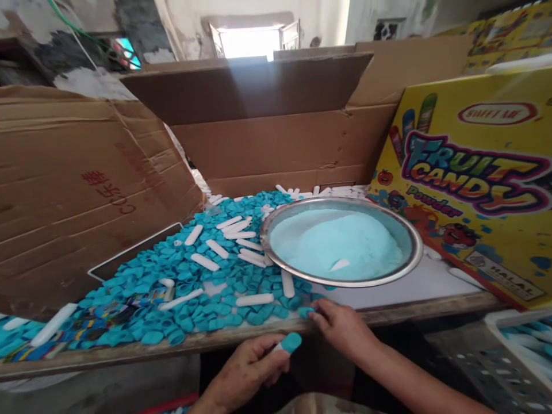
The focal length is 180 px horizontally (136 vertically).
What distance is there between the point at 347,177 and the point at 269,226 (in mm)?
456

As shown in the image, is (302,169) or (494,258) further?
(302,169)

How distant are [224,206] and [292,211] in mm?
260

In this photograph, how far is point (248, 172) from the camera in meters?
0.669

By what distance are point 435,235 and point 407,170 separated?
237 mm

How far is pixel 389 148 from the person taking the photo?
1.825ft

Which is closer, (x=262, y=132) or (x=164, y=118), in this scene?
(x=262, y=132)

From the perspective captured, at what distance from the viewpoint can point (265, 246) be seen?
0.419 metres

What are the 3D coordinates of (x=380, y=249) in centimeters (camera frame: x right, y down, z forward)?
(26.0, 14.0, 44.8)

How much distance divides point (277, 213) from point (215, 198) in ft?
1.070

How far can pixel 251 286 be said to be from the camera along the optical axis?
423 millimetres

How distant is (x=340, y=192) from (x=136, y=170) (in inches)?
26.60

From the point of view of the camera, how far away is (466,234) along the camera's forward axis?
0.390m

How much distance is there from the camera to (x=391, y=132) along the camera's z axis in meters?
0.533

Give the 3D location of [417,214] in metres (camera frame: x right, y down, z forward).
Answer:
(0.397, 0.029, 0.504)

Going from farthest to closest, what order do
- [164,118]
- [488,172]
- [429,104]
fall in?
[164,118] → [429,104] → [488,172]

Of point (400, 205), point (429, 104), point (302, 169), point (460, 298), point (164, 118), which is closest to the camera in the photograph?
point (460, 298)

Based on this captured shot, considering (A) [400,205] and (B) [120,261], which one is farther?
(A) [400,205]

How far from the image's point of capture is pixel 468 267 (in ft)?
1.318

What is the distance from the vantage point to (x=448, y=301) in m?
0.360

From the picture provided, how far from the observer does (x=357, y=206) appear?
1.858ft

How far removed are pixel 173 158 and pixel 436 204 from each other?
0.742 m

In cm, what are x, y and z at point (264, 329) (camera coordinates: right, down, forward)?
(-2.2, 31.0, 34.3)
